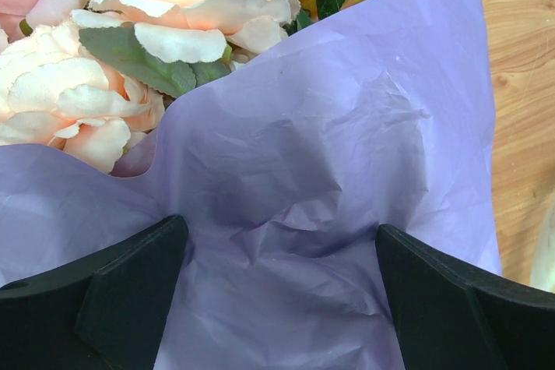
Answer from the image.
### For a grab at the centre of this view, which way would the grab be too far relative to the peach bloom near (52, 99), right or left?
right

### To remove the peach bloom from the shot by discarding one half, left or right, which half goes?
left

